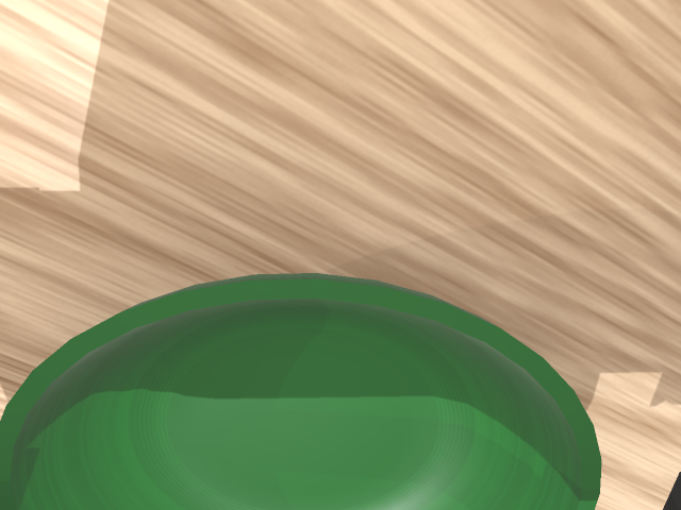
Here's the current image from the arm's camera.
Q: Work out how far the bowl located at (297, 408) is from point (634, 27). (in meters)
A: 0.081m
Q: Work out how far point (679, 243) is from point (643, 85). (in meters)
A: 0.029m
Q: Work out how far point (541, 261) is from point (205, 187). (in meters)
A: 0.055m
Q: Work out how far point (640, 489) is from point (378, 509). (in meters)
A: 0.057m
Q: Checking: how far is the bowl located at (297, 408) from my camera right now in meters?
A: 0.118m
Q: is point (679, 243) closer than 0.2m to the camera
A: yes
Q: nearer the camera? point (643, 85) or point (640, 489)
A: point (643, 85)
